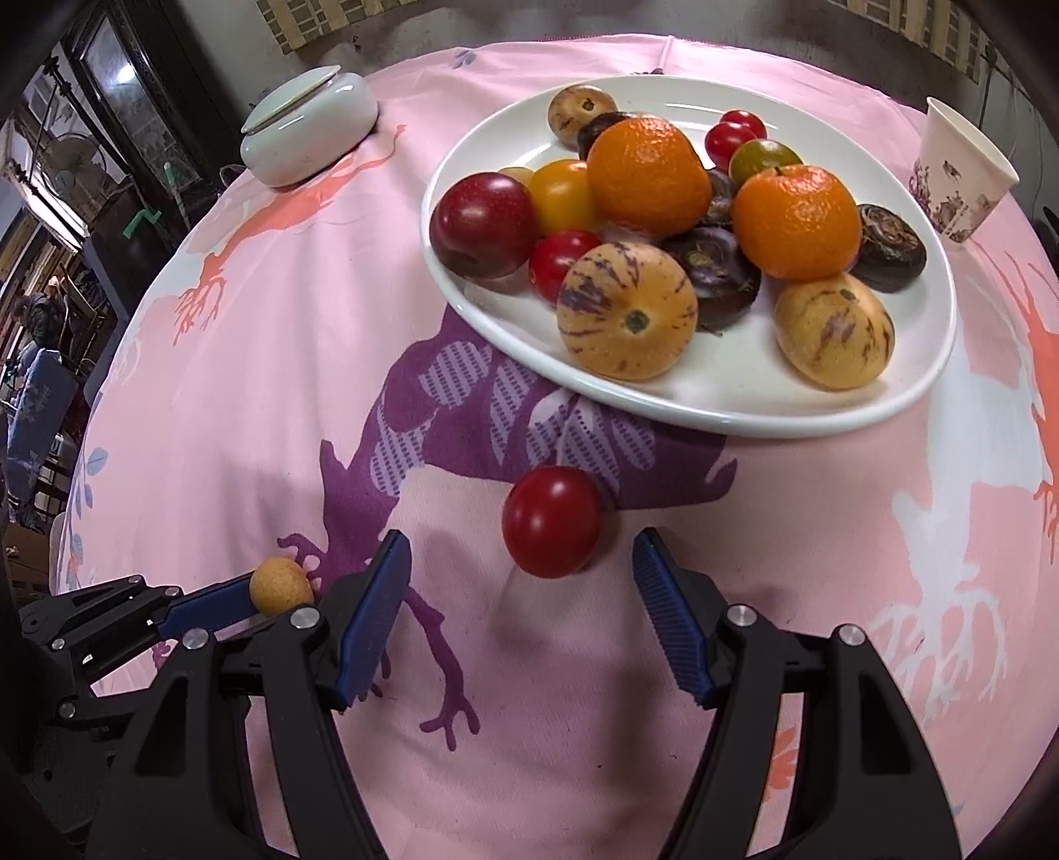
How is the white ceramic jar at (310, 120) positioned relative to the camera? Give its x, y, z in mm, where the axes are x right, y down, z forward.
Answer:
(-180, -262, 230)
